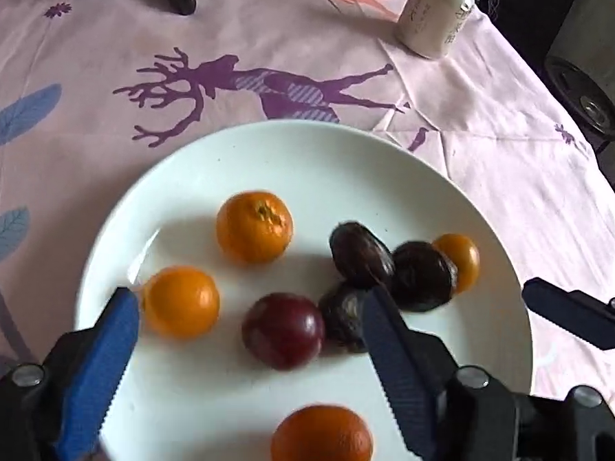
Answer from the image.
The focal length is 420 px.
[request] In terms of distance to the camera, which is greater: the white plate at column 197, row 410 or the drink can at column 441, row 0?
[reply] the drink can
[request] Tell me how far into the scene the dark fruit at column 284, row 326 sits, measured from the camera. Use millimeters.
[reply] about 183 mm
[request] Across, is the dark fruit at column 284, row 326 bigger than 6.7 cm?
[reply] nope
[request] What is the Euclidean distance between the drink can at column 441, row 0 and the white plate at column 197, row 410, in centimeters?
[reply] about 39.3 cm
